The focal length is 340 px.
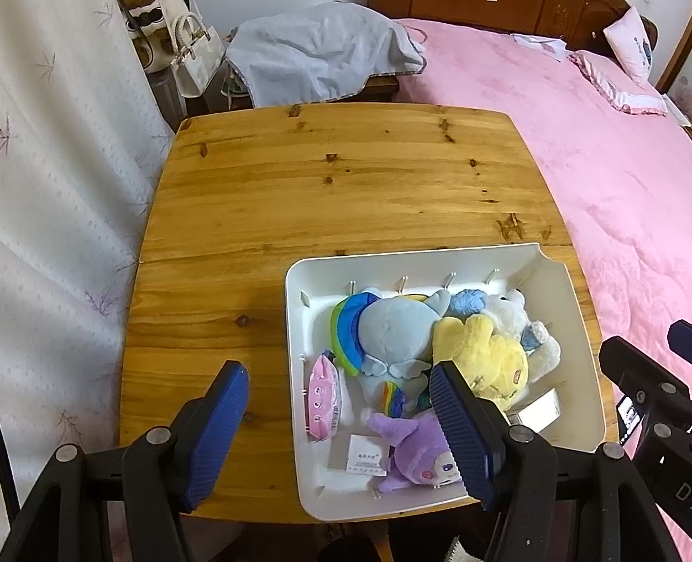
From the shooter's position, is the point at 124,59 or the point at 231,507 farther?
the point at 124,59

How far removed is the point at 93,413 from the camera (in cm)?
41.1

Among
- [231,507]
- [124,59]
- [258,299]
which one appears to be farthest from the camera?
[124,59]

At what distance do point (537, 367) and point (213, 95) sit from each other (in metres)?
1.127

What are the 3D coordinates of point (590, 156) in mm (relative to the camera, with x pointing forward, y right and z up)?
(743, 712, 356)

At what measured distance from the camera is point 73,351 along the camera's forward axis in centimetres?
39.3

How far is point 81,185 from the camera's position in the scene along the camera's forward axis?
0.461 meters

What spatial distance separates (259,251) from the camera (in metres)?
0.439

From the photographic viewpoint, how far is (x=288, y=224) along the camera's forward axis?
1.502ft

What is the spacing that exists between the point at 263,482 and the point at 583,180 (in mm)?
938

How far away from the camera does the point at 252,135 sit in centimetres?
54.8

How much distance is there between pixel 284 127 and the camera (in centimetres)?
55.7

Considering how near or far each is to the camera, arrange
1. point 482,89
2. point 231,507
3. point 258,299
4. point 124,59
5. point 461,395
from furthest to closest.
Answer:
point 482,89 > point 124,59 > point 258,299 > point 231,507 > point 461,395

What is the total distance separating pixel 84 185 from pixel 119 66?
28.3 centimetres

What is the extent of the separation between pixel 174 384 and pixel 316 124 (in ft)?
1.567

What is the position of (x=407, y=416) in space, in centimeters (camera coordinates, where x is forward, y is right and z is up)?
(30.7, 6.0, -13.2)

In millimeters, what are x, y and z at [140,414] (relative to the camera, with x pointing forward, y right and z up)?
(339, -253, -167)

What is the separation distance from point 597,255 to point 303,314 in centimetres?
65.3

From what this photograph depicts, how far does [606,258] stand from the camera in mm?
598

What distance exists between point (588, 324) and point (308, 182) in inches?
18.37

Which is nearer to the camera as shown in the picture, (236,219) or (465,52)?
(236,219)

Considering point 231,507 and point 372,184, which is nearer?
point 231,507

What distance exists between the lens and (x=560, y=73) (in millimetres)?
952
